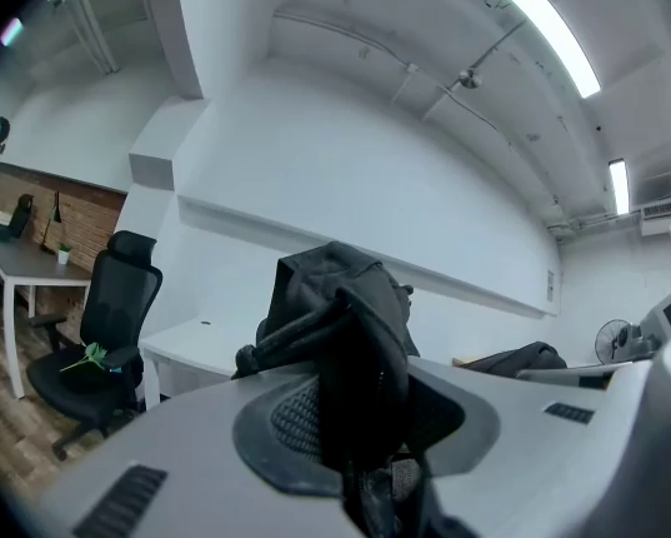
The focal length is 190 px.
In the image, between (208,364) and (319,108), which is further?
(319,108)

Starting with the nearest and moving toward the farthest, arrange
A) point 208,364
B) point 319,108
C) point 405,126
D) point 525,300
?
1. point 208,364
2. point 319,108
3. point 405,126
4. point 525,300

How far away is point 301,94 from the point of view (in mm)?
1197

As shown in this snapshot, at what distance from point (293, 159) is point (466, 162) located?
1803 mm

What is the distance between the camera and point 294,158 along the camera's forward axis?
3.785ft

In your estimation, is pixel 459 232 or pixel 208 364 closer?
pixel 208 364

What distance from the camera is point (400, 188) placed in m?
1.34

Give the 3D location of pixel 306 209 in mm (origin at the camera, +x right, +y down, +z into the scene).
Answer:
(-184, -372, 1154)

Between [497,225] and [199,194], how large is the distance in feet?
8.93

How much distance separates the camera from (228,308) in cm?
113.2

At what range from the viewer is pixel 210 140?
1020 millimetres

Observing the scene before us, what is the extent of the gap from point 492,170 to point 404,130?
1386 mm

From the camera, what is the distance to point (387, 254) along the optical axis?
126.5 cm

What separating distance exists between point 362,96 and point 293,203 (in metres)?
1.26

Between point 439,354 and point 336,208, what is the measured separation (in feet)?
5.07

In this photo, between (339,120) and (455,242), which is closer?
(339,120)

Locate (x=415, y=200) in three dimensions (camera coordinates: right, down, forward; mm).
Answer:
(630, -549, 1364)

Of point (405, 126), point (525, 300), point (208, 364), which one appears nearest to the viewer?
point (208, 364)

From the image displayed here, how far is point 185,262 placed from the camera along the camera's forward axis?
1.08m

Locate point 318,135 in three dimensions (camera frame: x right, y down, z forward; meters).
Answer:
(-0.147, -0.966, 1.205)

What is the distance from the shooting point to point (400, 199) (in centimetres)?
132.9

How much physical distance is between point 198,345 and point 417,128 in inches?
91.21

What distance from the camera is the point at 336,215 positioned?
119.7cm
